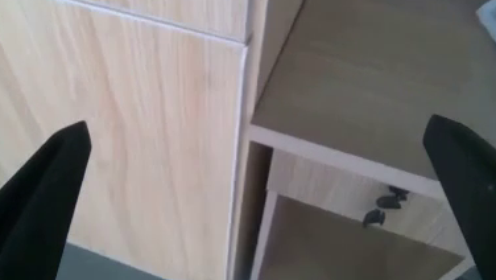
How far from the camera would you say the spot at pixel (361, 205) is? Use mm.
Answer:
525 mm
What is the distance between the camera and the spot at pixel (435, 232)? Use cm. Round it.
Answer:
53 cm
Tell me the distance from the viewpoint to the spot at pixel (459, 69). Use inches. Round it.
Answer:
21 in
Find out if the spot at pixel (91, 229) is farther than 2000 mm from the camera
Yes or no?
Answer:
no
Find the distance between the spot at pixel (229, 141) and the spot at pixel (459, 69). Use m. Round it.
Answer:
0.28 m
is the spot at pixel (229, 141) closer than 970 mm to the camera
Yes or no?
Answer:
yes
